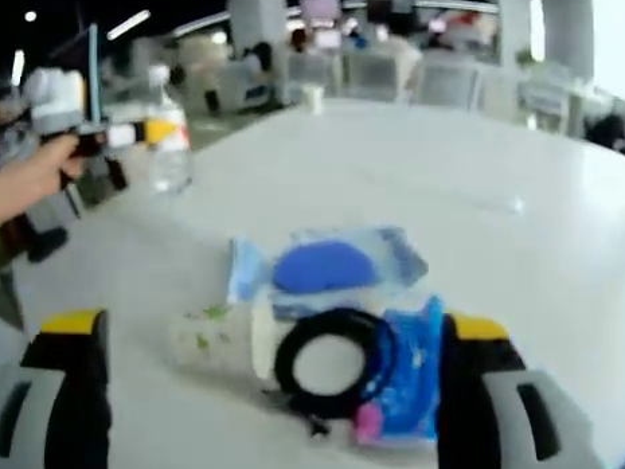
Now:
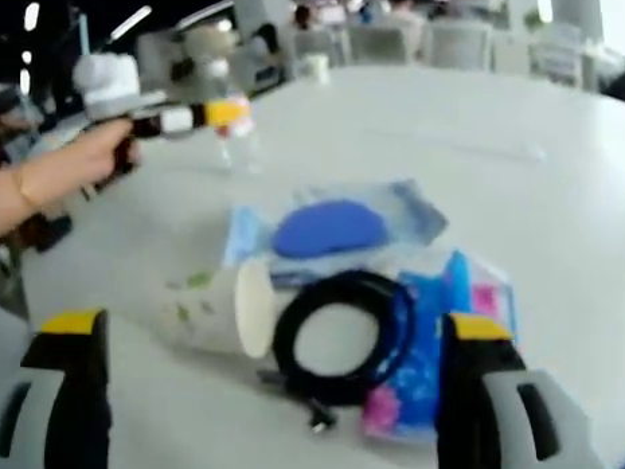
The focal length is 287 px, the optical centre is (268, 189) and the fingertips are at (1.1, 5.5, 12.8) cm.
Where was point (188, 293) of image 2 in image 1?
[205, 324]
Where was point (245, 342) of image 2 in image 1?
[256, 367]
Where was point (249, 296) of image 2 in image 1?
[260, 328]
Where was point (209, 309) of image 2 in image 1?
[225, 339]
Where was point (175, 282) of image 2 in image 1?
[192, 313]
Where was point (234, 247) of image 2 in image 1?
[236, 279]
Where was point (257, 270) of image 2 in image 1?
[265, 305]
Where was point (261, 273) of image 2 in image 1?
[267, 307]
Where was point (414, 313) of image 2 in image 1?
[396, 345]
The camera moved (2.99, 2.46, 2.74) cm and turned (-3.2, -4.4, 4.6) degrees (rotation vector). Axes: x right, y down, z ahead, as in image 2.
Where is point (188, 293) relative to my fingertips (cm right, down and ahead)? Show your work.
In image 1: (205, 324)
Lens distortion: large, but it mostly cancels out here
Corrected for the turn = (205, 324) rotated by (3.2, 4.4, -4.6) degrees = (239, 307)
Disparity in x = 239 - 188 = 51 px
Pixels from centre = 239 - 268 = -29 px
Depth = (focal length × move right - pixels from centre × move ahead) / disparity = (287 × 2.99 - (-29) × 2.74) / 51 = (858.13 - (-79.46)) / 51 = 937.59 / 51 = 18.4 cm
Right of the camera ≈ -5.5 cm
Down from the camera ≈ 7.2 cm
From the fingertips = (right, down, depth) - fingertips = (-5.5, 7.2, 18.4) - (1.1, 5.5, 12.8) = (-6.6, 1.7, 5.6) cm
Between the fingers? no
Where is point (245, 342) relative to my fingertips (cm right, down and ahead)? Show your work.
In image 1: (256, 367)
Lens distortion: large, but it mostly cancels out here
Corrected for the turn = (256, 367) rotated by (3.2, 4.4, -4.6) degrees = (291, 345)
Disparity in x = 291 - 245 = 46 px
Pixels from centre = 291 - 268 = 23 px
Depth = (focal length × move right - pixels from centre × move ahead) / disparity = (287 × 2.99 - 23 × 2.74) / 46 = (858.13 - 63.02) / 46 = 795.11 / 46 = 17.3 cm
Right of the camera ≈ -1.5 cm
Down from the camera ≈ 10.2 cm
From the fingertips = (right, down, depth) - fingertips = (-1.5, 10.2, 17.3) - (1.1, 5.5, 12.8) = (-2.6, 4.7, 4.5) cm
Between the fingers? no
